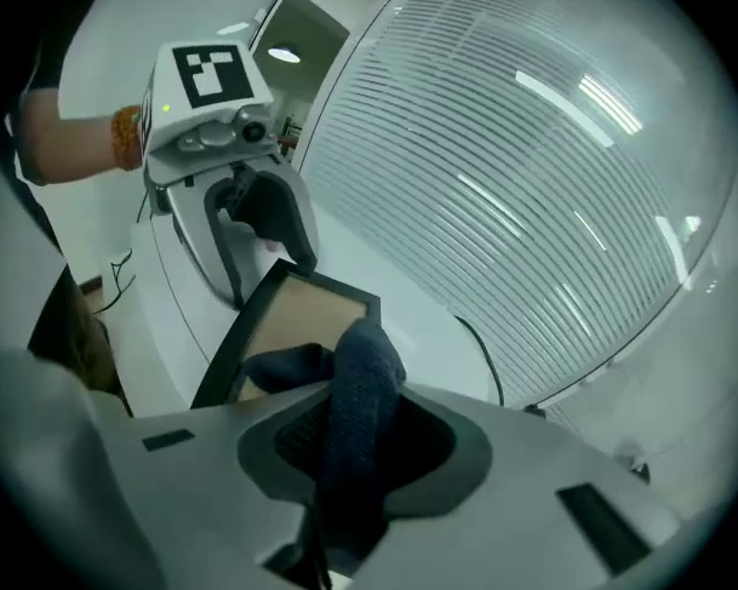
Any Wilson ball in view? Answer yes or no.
no
Is the distance from the camera to point x=370, y=273 smaller than the distance from the camera to the dark navy knitted cloth? Answer yes or no.
no
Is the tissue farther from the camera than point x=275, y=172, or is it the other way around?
not in frame
